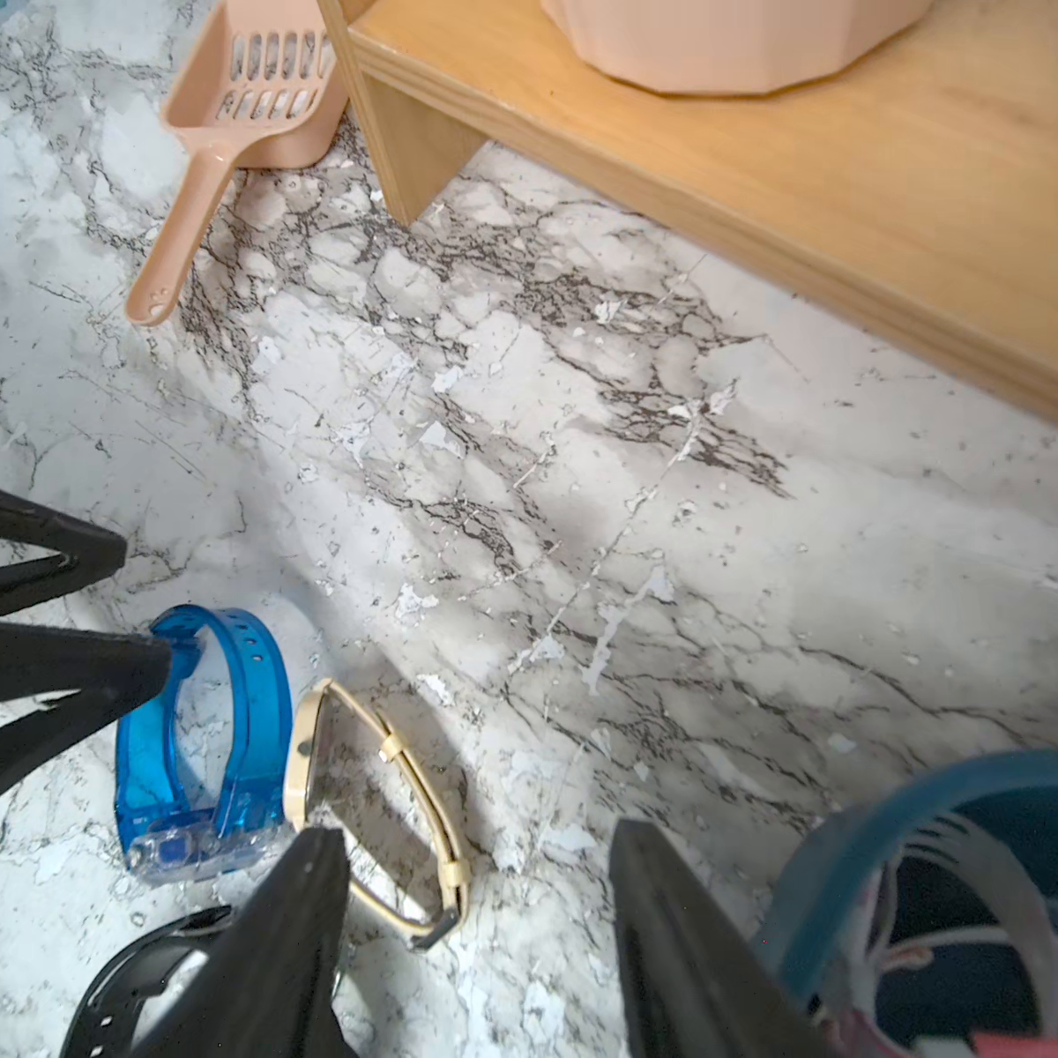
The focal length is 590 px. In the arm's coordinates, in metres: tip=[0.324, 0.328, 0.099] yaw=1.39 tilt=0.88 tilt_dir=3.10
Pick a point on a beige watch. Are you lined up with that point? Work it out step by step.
Beige watch: pixel (299, 769)
Where the gripper would land if lowered vertically: (511, 834)
Gap right in the image ≈ -0.052 m
Gap up in the image ≈ 0.015 m
Image right, in the arm's axes = (cos(yaw), sin(yaw)) = (cos(1.39), sin(1.39)) = (0.180, 0.984)
Image up, in the arm's axes = (-sin(yaw), cos(yaw)) = (-0.984, 0.180)
Move = gap right × image right + gap up × image up = -0.052 × (0.180, 0.984) + 0.015 × (-0.984, 0.180) = (-0.024, -0.048) m
Goal = tip + move = (0.324, 0.328) + (-0.024, -0.048) = (0.300, 0.280) m
Distance to move = √((-0.024)² + (-0.048)²) = 0.054 m
Lined up (within 0.02 m)? 0.054 ≥ 0.02, so no
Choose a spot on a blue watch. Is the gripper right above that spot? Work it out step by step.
Blue watch: pixel (182, 843)
Where the gripper would land if lowered vertically: (511, 834)
Gap right in the image ≈ -0.086 m
Gap up in the image ≈ -0.002 m
Image right, in the arm's axes = (cos(yaw), sin(yaw)) = (cos(1.39), sin(1.39)) = (0.180, 0.984)
Image up, in the arm's axes = (-sin(yaw), cos(yaw)) = (-0.984, 0.180)
Move = gap right × image right + gap up × image up = -0.086 × (0.180, 0.984) + (-0.002) × (-0.984, 0.180) = (-0.014, -0.085) m
Goal = tip + move = (0.324, 0.328) + (-0.014, -0.085) = (0.310, 0.243) m
Distance to move = √((-0.014)² + (-0.085)²) = 0.086 m
Lined up (within 0.02 m)? 0.086 ≥ 0.02, so no
